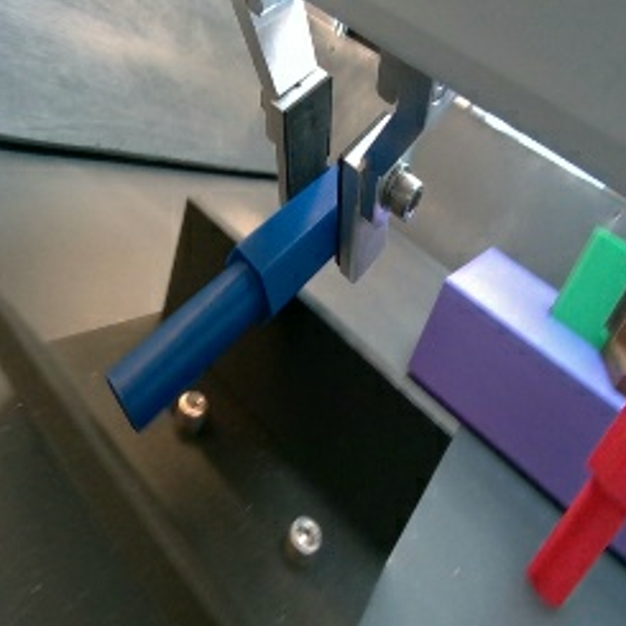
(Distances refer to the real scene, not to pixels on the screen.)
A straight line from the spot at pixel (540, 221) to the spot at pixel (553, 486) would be 331 millimetres long.
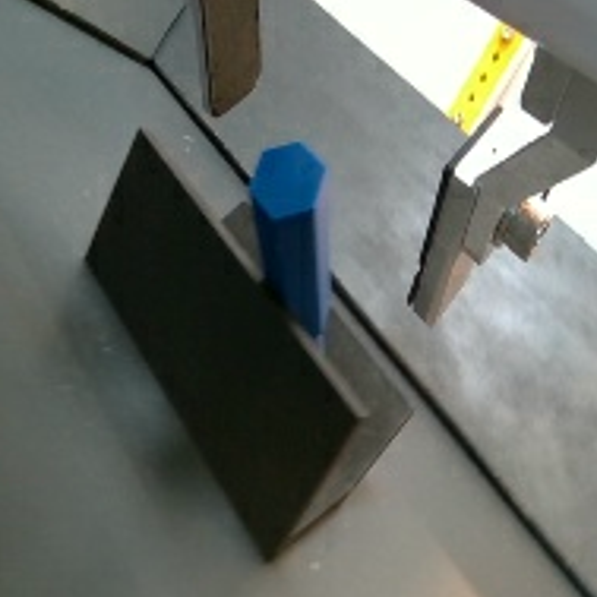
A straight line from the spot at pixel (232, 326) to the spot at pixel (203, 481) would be 39 millimetres long.
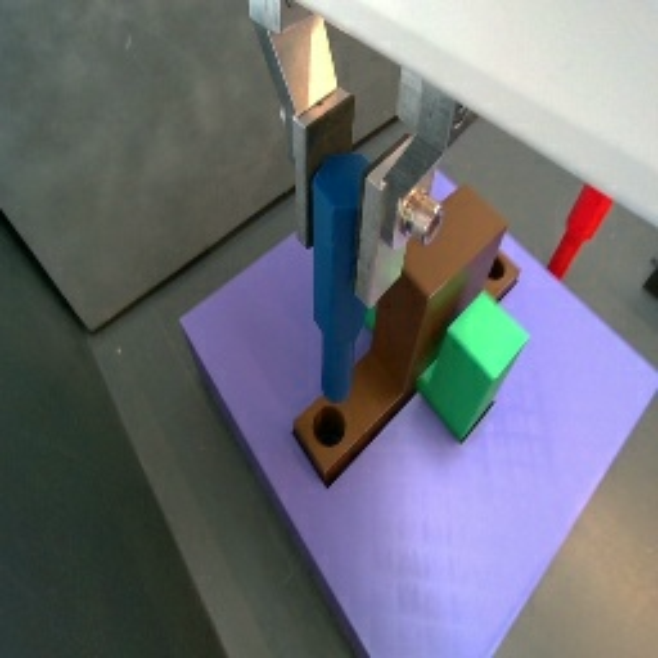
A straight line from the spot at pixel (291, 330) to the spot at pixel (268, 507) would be 92 millimetres long.
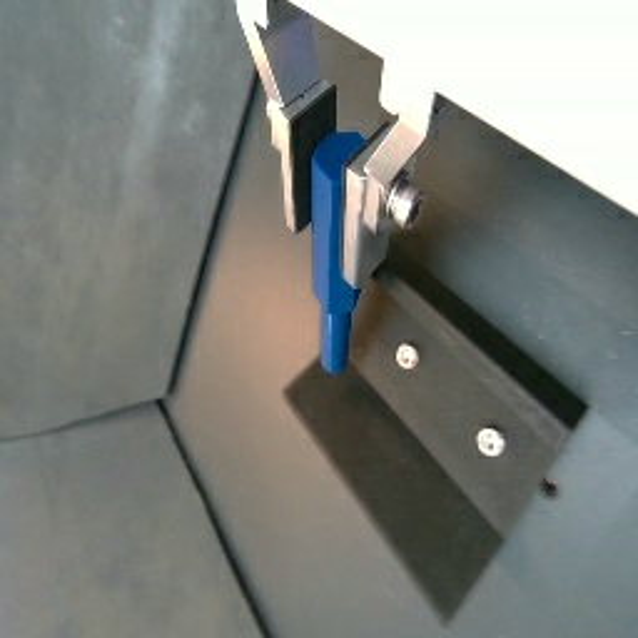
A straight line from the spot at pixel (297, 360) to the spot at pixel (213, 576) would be 156 millimetres long.
